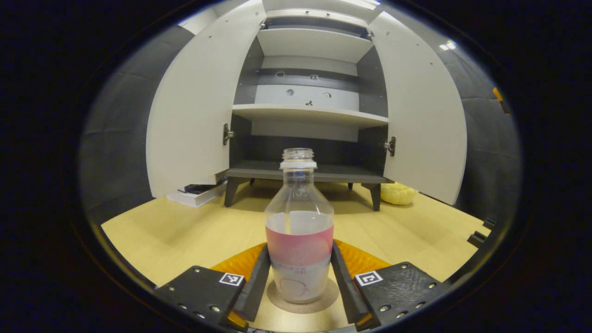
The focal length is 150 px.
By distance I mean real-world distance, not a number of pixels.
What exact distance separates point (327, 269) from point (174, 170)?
0.835ft

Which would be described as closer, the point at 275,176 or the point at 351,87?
the point at 275,176

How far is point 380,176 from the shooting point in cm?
39.6

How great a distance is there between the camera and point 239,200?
0.47m

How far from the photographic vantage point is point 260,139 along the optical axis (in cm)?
59.3

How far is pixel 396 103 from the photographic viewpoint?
320mm

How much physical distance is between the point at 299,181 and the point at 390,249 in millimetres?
306

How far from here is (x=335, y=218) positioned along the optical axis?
0.39 m

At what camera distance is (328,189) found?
0.64 meters

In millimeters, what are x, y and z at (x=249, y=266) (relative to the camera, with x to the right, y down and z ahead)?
(-36, 87, 88)

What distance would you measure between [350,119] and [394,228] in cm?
39.3

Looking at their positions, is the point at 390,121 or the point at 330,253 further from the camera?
the point at 390,121

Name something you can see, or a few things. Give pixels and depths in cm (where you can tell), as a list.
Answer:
- round brown coaster [323,298]
- flat book [196,193]: 40.2 cm
- cabinet [336,173]: 41.4 cm

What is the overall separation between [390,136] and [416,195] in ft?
1.55

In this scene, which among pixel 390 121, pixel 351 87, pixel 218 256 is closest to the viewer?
pixel 218 256

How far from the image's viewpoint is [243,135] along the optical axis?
493 mm

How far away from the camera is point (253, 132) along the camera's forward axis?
1.924 feet

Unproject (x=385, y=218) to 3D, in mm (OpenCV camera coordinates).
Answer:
(280, 175, 374)
